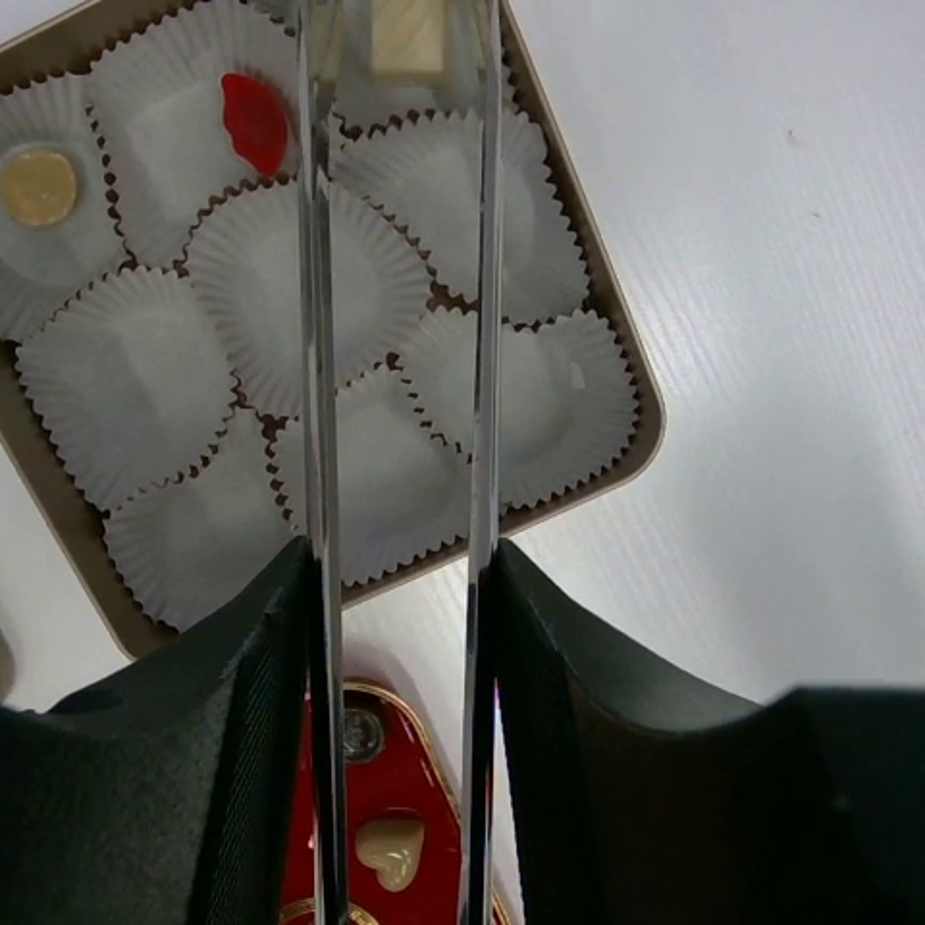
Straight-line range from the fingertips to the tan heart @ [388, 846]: twenty centimetres.
